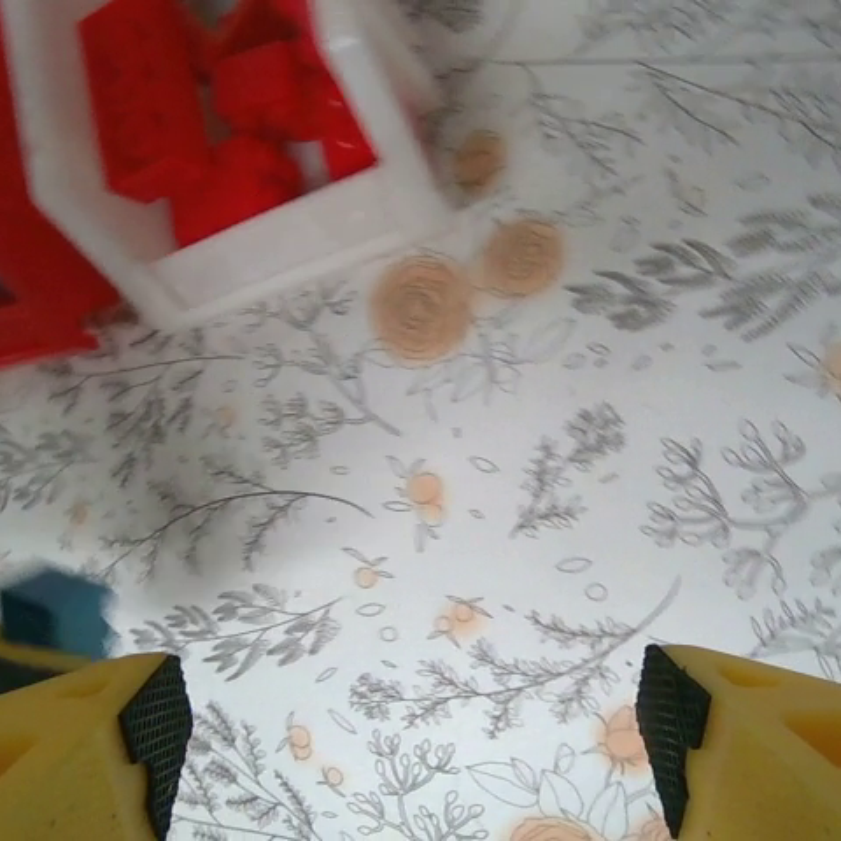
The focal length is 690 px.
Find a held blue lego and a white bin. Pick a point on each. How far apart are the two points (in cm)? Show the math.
Held blue lego: at (58, 610), depth ≈ 20.8 cm
White bin: at (277, 237), depth ≈ 22.7 cm
Gap across the image ≈ 13.5 cm
Depth gap = 22.7 - 20.8 = 1.9 cm
Straight-line distance = √(gap across the image² + depth gap²) = √(13.5² + 1.9²) = 13.6 cm
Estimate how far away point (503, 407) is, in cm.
23.9
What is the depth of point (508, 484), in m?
0.238
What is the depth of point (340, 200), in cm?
21.5
